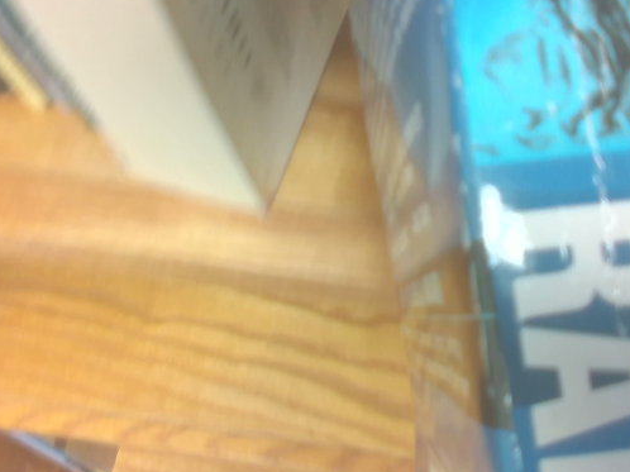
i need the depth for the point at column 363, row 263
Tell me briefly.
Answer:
Somewhere near 8.2 inches.
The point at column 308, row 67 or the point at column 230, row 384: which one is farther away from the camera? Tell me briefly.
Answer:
The point at column 230, row 384 sits farther back.
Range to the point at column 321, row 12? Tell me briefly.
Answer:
Maybe 8.5 inches.
